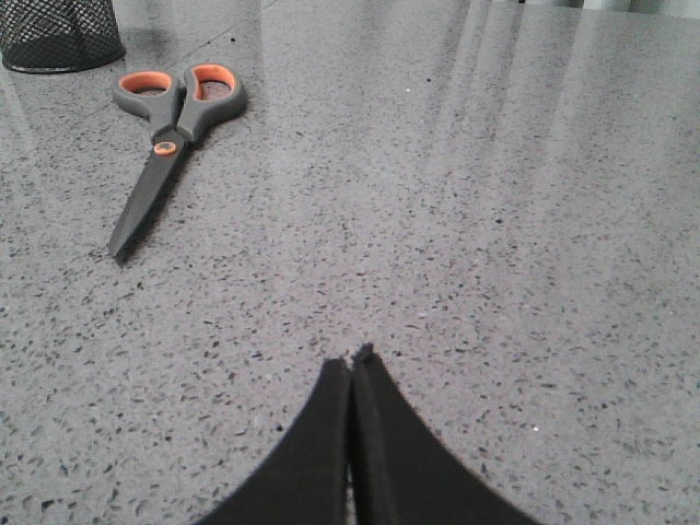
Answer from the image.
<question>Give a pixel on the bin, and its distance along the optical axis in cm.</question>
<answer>x=60, y=33, 36.2 cm</answer>
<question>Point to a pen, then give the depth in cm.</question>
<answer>Not found</answer>
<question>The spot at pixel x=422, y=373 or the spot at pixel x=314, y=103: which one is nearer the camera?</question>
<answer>spot at pixel x=422, y=373</answer>
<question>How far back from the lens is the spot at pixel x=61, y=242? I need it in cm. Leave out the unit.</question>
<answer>21.9</answer>
